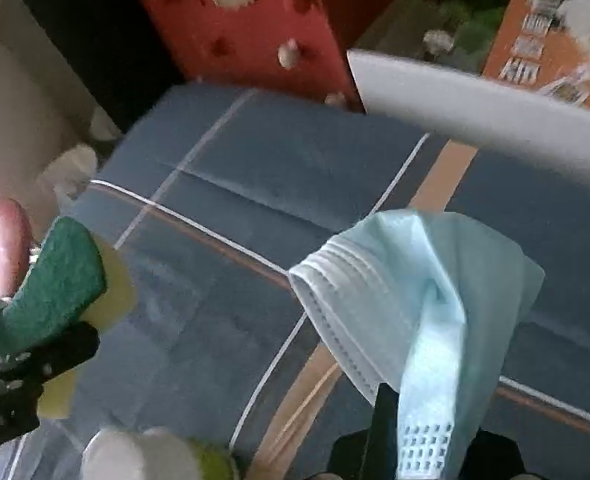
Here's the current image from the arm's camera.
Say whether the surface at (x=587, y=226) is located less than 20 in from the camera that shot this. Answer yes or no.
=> Yes
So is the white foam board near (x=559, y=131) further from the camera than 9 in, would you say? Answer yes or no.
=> Yes
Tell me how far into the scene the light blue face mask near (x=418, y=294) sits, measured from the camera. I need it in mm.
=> 99 mm
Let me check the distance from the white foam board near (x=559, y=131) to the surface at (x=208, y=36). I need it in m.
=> 0.400 m
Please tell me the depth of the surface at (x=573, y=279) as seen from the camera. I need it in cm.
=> 25.6 cm
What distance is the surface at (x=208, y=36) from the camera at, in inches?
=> 19.8 in
